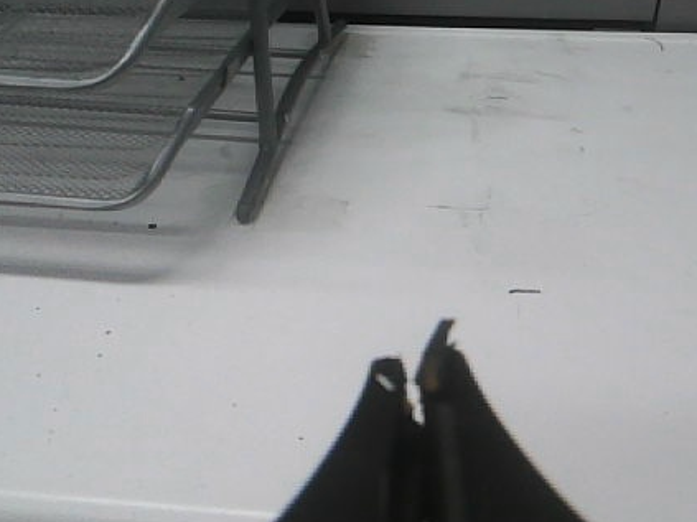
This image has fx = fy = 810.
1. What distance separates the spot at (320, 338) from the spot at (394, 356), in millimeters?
35 millimeters
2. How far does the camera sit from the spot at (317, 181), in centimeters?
47.4 centimeters
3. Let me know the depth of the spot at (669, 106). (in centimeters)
52.9 centimeters
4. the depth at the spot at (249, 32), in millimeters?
459 millimeters
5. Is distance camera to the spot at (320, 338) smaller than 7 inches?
no
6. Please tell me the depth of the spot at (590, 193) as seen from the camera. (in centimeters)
44.8 centimeters
